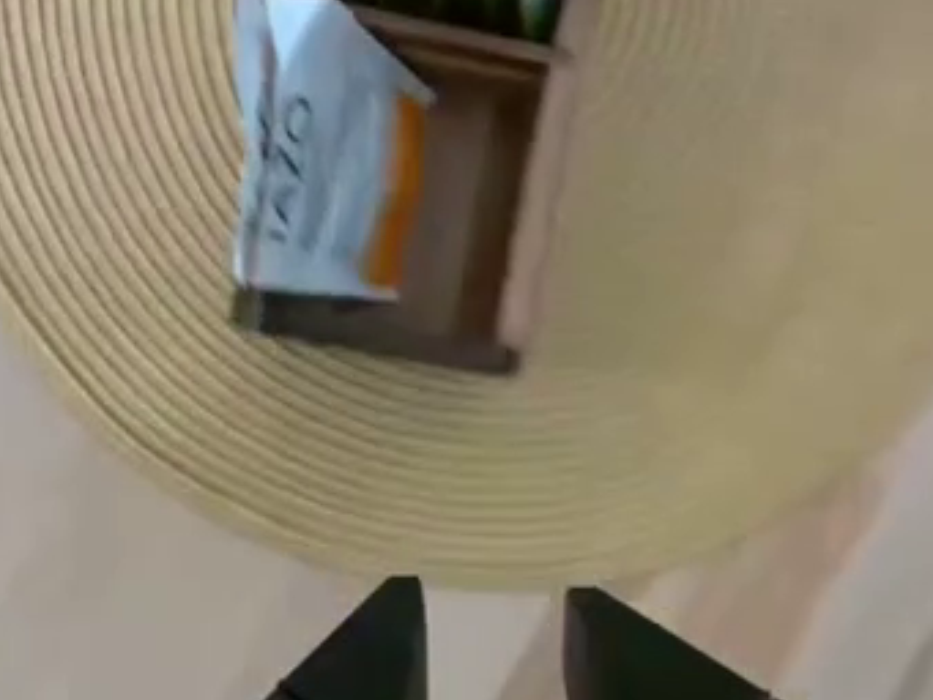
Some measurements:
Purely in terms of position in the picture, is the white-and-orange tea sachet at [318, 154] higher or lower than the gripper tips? higher
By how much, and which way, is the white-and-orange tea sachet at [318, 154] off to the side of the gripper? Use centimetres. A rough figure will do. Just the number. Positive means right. -4
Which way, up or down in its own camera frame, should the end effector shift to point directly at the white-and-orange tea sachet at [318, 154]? up
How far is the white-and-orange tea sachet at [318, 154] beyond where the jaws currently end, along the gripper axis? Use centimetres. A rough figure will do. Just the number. 13
